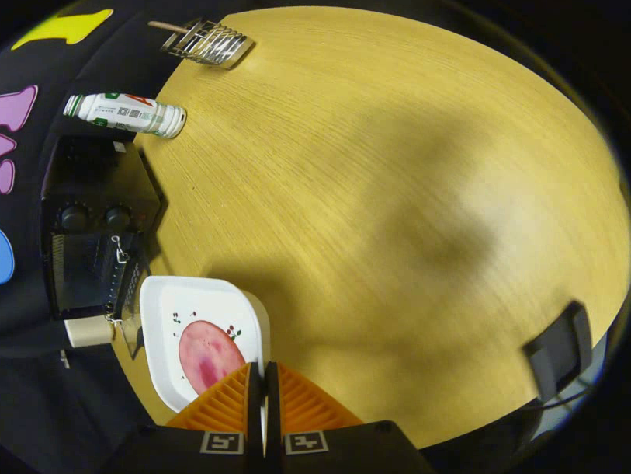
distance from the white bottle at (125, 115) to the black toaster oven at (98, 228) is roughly 7.4 inches
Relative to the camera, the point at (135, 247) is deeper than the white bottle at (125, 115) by 3.6 inches.
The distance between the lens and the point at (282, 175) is 9.1 inches.
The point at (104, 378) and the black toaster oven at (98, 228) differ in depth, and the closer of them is the black toaster oven at (98, 228).
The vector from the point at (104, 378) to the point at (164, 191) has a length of 38.6 inches.
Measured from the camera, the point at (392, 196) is 7.3 inches away.
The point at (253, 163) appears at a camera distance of 9.7 inches.
